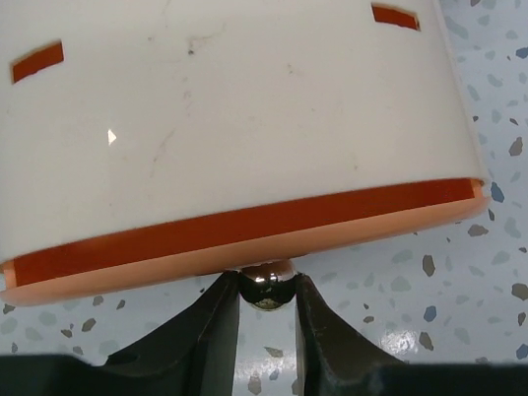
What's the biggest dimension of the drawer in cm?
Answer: 16.0 centimetres
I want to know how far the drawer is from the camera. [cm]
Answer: 11.0 centimetres
